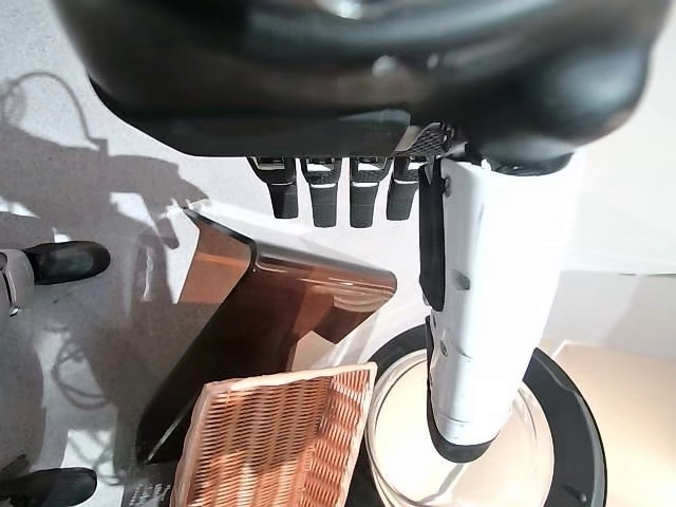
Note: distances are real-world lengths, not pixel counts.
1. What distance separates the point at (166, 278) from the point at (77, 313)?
roughly 15.5 cm
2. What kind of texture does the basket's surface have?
A woven wicker texture
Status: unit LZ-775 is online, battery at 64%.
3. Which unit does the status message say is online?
LZ-775
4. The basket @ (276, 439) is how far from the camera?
roughly 46.3 cm
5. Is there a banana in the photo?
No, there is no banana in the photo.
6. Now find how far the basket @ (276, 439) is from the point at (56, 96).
roughly 66.8 cm
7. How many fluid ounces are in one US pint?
There are 16 US fluid ounces in one US pint.
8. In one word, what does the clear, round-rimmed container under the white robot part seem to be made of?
Glass
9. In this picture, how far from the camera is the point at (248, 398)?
roughly 41.4 cm
